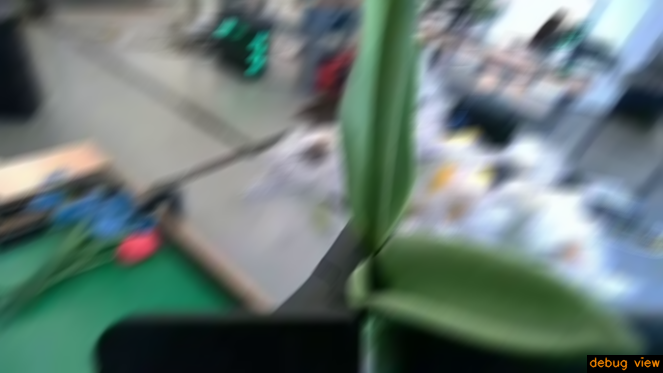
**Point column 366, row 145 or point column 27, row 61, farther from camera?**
That's point column 27, row 61.

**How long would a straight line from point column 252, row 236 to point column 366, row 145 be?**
About 5.7 ft apart.

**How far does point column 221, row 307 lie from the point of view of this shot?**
The camera is 1.4 ft from point column 221, row 307.

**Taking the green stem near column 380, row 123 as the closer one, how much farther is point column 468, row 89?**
Approximately 9.1 ft.

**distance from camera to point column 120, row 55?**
That's 10.6 ft.

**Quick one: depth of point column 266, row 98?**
Around 10.3 ft.

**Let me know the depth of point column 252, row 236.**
About 5.7 ft from the camera.

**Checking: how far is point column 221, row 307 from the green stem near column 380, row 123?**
roughly 1.4 ft

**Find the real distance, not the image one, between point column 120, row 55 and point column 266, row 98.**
Around 5.0 ft.

